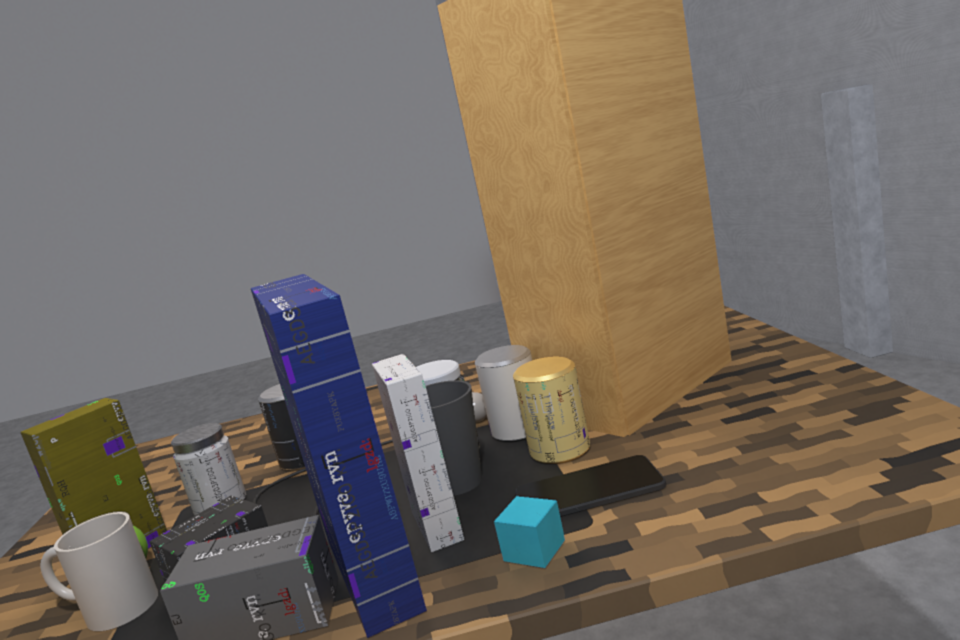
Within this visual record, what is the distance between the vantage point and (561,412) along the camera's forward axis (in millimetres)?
791

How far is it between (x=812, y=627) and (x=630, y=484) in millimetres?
1150

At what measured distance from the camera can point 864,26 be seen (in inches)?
101.21

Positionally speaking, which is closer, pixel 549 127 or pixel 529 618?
pixel 529 618

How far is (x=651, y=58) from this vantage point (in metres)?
0.841

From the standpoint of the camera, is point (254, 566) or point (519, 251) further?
point (519, 251)

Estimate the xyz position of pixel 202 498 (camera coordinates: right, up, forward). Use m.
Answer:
(-0.345, -0.222, 0.860)

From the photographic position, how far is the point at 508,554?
64.0 centimetres

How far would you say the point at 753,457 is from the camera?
2.393ft

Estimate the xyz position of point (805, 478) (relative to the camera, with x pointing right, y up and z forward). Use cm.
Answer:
(31.6, -15.4, 67.1)

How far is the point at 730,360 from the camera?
39.22 inches

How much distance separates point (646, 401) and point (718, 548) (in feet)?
0.926

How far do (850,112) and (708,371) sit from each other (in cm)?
216.7

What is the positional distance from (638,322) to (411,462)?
343mm

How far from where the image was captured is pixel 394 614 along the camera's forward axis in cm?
58.9

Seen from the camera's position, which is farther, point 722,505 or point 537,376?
point 537,376

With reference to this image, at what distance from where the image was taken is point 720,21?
312.3 centimetres
